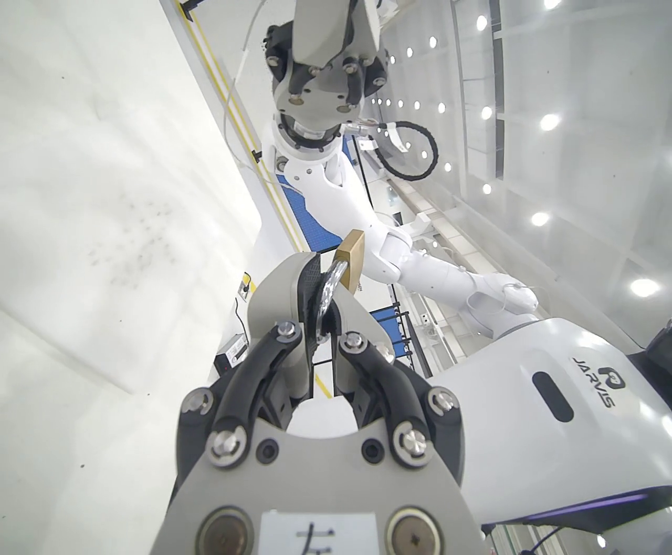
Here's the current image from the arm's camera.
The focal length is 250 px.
whats closer to the camera the spot at [443, 169] or the spot at [237, 105]
the spot at [237, 105]
Which is further into the scene, the spot at [105, 131] or the spot at [532, 276]?
the spot at [532, 276]
How far off is the spot at [595, 225] from whoever took this picture?
5.06m
